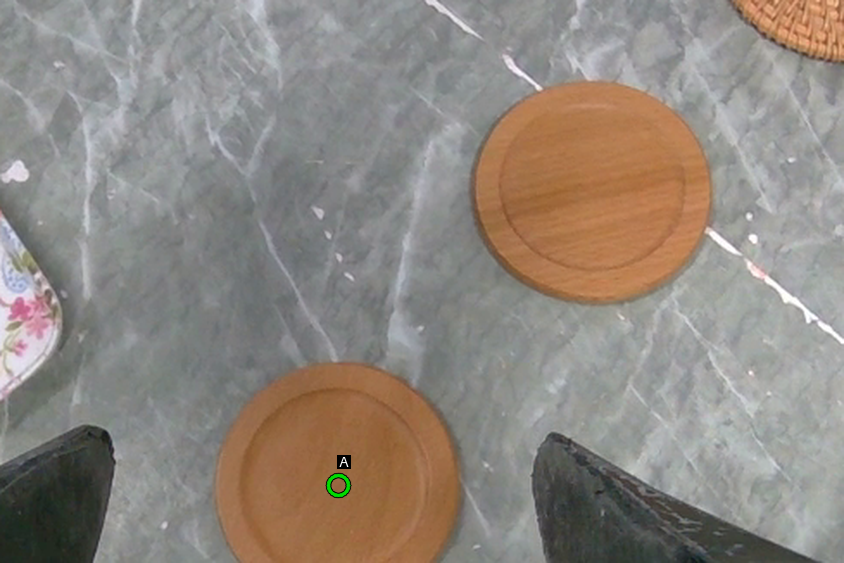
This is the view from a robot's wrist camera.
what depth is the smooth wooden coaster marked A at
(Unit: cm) 27.5 cm
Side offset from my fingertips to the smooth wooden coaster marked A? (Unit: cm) 0.2 cm right
